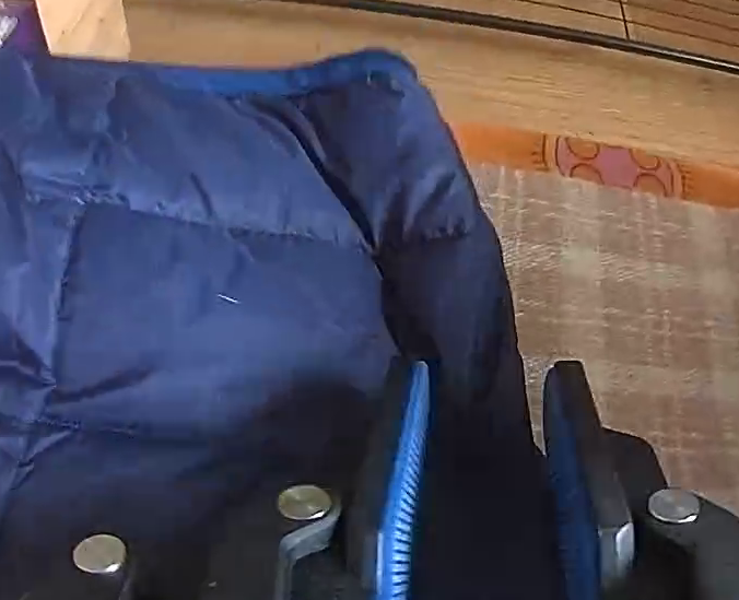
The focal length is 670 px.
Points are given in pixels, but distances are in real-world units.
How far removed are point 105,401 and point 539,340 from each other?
0.378ft

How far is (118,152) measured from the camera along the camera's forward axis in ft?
0.512

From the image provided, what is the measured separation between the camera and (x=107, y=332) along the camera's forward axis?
0.141 m

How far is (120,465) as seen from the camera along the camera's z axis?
0.430ft

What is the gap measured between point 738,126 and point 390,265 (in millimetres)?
695

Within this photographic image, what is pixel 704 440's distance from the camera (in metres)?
0.169

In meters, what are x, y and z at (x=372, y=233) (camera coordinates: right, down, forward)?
(0.001, -0.016, 0.159)

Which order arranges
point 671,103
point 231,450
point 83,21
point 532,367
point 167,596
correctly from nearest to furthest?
point 167,596 → point 231,450 → point 532,367 → point 83,21 → point 671,103

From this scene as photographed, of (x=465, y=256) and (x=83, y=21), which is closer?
(x=465, y=256)

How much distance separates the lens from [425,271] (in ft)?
0.489

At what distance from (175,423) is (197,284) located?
0.103ft

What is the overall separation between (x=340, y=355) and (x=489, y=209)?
8.7 centimetres

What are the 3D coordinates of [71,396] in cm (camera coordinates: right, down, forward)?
(-6.5, 2.2, 13.6)

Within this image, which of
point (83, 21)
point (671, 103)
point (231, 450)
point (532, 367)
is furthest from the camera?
point (671, 103)

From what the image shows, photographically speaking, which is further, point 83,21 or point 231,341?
point 83,21

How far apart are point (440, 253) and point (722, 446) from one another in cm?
9.9

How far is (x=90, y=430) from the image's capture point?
13.4 cm

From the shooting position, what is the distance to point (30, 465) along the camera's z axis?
0.128m

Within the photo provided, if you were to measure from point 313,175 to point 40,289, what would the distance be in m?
0.071

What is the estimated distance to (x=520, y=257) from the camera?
0.654 feet

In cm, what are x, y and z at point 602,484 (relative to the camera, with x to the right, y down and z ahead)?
(3.0, 2.5, 8.3)

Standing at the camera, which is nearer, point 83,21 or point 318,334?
point 318,334

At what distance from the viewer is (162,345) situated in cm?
14.1
